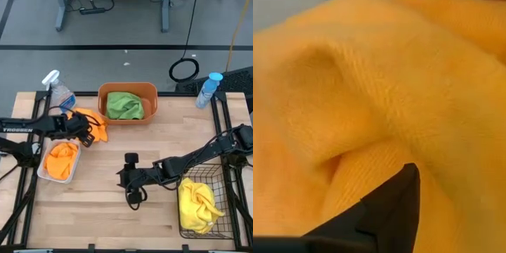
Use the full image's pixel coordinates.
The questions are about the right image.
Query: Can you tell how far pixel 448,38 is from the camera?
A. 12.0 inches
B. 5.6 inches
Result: B.
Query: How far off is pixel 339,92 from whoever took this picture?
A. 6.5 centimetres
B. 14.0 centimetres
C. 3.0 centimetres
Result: B.
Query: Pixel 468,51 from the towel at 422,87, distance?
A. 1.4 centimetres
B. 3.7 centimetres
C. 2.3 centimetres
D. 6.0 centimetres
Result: B.
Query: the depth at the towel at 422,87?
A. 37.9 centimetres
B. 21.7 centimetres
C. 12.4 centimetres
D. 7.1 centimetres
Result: C.
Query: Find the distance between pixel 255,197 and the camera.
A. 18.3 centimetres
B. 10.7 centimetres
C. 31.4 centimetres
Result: A.
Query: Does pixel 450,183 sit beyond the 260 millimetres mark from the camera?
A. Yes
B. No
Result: B.
